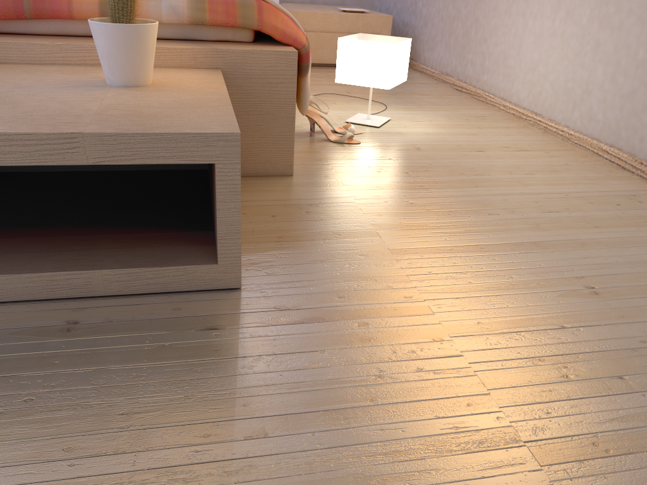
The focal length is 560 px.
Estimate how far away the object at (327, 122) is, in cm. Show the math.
Opposite edges: (306, 111), (360, 143)
Physical size ≈ 22.7 cm
Size in pixels = √((360 - 306)² + (143 - 111)²) = 63 px
Distance from the camera = focal length · physical size / size in pixels = 560 · 22.7 / 63 = 201.8 cm
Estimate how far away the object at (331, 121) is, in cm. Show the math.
Opposite edges: (309, 100), (358, 134)
Physical size ≈ 22.9 cm
Size in pixels = √((358 - 309)² + (134 - 100)²) = 60 px
Distance from the camera = focal length · physical size / size in pixels = 560 · 22.9 / 60 = 213.7 cm
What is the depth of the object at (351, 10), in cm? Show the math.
Opposite edges: (338, 9), (368, 11)
Physical size ≈ 20.0 cm
Size in pixels = √((368 - 338)² + (11 - 9)²) = 30 px
Distance from the camera = focal length · physical size / size in pixels = 560 · 20.0 / 30 = 373.3 cm
